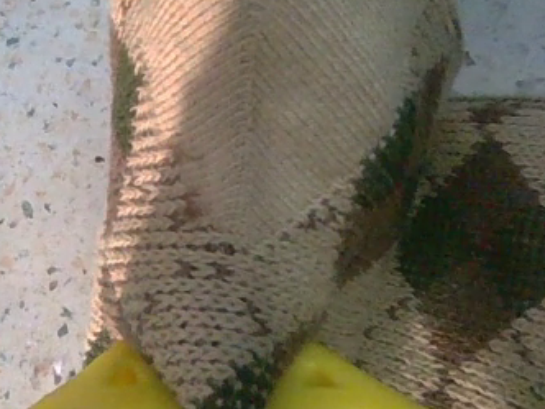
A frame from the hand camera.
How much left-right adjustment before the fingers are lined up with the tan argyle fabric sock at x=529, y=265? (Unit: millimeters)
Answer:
Right by 46 mm.
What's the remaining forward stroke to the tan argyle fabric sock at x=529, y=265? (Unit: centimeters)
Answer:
1.3 cm.
